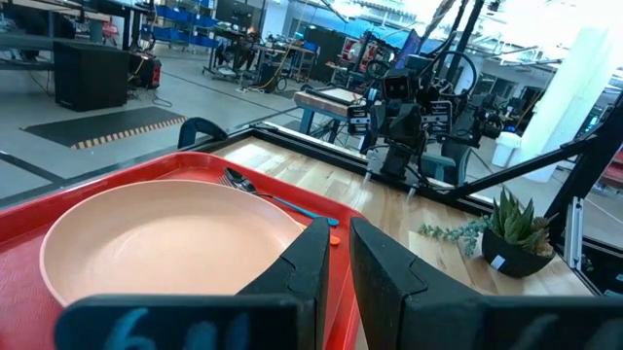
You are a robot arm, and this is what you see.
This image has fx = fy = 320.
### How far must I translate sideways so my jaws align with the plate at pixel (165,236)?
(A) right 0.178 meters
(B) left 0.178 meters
B

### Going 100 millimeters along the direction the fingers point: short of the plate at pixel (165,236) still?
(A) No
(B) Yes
B

